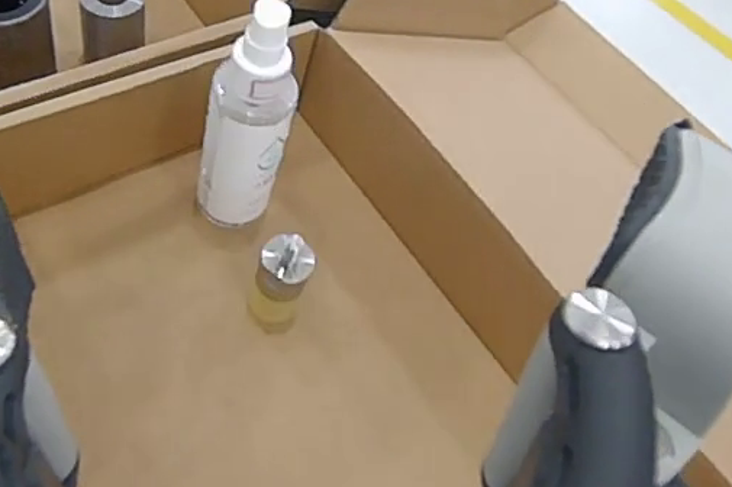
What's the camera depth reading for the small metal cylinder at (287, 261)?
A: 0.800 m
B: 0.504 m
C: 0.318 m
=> C
